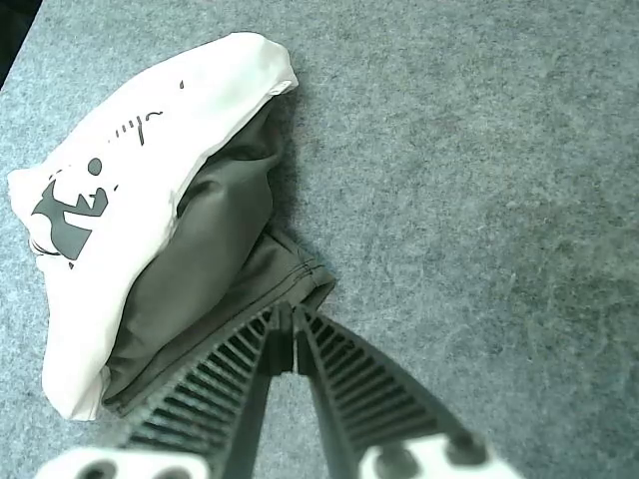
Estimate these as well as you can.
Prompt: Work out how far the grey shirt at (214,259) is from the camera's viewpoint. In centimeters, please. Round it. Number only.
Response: 25

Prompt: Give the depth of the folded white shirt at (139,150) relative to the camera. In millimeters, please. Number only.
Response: 263

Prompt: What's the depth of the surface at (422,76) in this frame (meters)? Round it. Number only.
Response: 0.31

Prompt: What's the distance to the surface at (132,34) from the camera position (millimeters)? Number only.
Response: 384

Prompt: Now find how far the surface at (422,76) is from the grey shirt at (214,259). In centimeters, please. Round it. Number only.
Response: 19

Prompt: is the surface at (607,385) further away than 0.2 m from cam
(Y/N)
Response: Y

